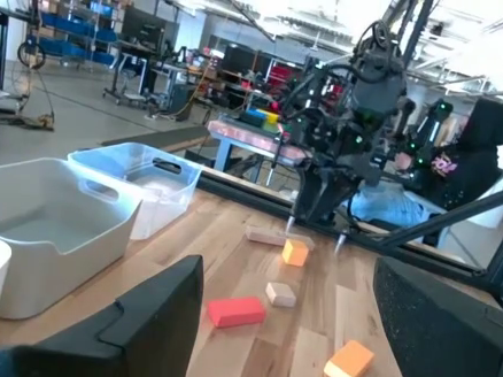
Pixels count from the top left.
Is the gripper's right side, from the camera's view, the side facing the red block @ [232, 312]?
no
From the camera's view, which way should the red block @ [232, 312] not be slid if it is meant to get closer to the orange block @ [347, 366] sideways: left or right?
left
In a left-to-right mirrored copy of this picture, which half holds the orange block @ [347, 366]: right or left?
left
